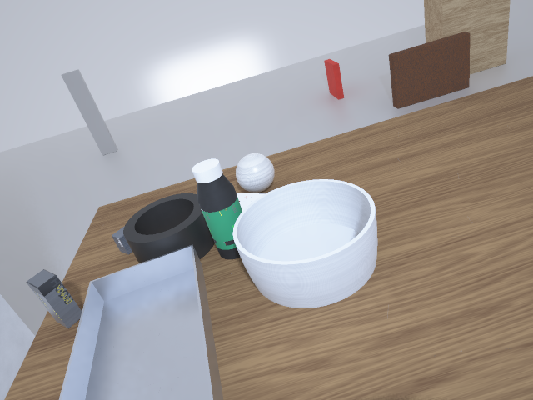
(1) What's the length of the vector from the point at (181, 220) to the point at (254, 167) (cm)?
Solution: 12.3 cm
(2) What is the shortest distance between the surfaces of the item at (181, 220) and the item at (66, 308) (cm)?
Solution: 8.0 cm
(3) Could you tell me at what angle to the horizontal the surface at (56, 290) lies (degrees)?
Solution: 90°
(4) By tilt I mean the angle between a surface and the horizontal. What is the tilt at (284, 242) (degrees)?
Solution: 0°
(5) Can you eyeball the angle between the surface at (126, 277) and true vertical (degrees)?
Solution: 0°
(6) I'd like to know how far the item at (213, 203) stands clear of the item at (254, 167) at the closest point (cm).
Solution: 8.5 cm
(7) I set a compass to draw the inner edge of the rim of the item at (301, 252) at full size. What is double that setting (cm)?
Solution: 13.2 cm
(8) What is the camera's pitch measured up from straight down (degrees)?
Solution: 61°
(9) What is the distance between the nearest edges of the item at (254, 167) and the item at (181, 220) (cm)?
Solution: 6.8 cm
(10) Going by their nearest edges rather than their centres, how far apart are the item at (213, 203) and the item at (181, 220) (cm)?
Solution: 1.2 cm
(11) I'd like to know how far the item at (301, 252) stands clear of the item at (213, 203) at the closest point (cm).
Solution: 1.0 cm
